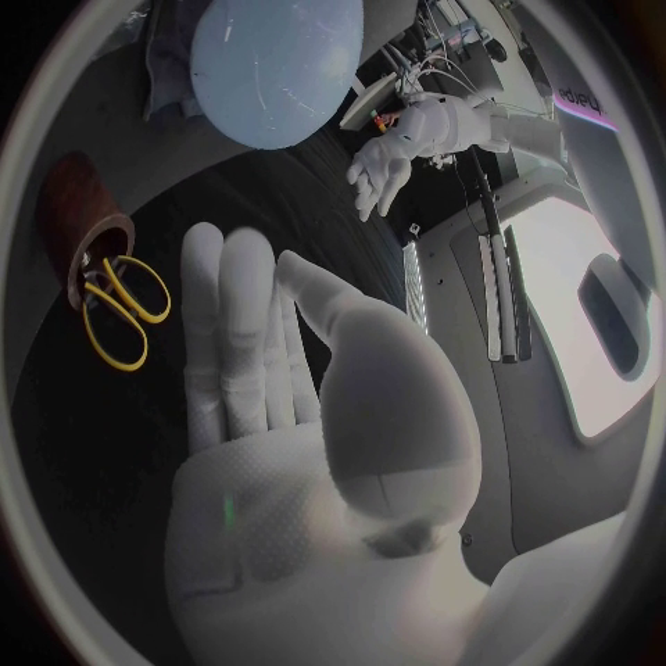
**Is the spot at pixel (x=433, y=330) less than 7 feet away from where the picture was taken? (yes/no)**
Yes.

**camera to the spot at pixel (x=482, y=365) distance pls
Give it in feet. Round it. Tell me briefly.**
Somewhere near 4 feet.

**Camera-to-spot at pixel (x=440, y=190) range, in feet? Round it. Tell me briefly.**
About 7 feet.

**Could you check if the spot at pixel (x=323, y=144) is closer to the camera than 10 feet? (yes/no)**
Yes.

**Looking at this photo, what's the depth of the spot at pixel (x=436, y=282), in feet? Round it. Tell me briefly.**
6 feet, roughly.

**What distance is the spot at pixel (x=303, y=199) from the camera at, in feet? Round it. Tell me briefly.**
It's about 3 feet away.

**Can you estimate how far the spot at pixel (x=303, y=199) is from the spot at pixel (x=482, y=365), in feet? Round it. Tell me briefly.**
About 5 feet, straight-line.

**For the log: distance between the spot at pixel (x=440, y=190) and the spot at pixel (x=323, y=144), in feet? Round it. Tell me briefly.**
It comes to 6 feet.

